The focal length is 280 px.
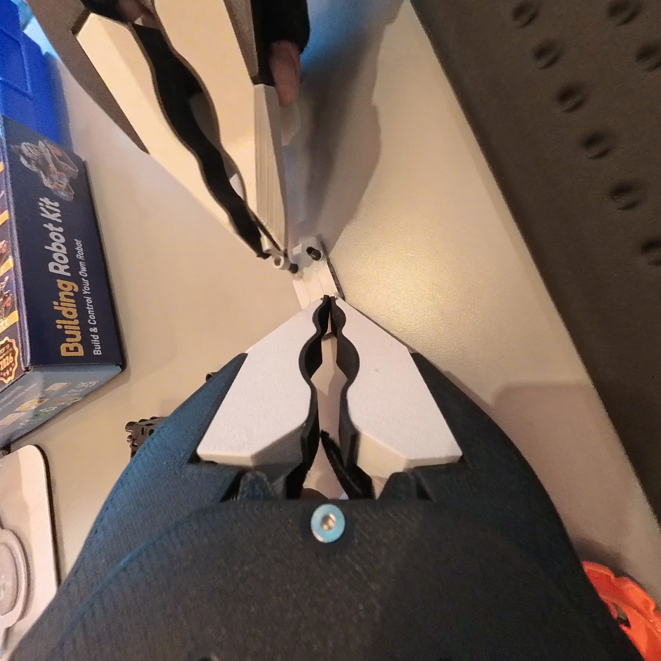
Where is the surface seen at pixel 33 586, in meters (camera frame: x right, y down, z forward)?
(-0.276, 0.237, 0.257)

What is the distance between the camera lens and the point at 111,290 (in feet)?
0.812

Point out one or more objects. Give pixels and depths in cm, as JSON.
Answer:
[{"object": "pale table", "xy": [411, 250], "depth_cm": 14.5}, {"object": "dark blue printed box", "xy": [53, 286], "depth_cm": 20.7}]

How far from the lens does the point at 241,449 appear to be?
0.214 feet

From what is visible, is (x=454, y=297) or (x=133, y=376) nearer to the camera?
(x=454, y=297)

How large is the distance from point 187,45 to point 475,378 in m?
0.172

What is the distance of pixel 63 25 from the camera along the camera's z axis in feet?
0.340

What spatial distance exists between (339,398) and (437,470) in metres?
0.094

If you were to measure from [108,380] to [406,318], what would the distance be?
0.255m

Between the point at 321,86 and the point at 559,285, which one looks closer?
the point at 559,285

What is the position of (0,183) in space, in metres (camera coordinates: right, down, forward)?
(-0.257, -0.115, 0.216)

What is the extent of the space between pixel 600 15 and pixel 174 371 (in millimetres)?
284

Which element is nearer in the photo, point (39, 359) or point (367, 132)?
point (367, 132)

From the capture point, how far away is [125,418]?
0.746 ft

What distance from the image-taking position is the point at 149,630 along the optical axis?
3.8 cm

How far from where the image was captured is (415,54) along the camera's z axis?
0.150 meters

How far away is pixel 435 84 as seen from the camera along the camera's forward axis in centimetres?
14.5

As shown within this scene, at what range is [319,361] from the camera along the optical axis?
110 mm
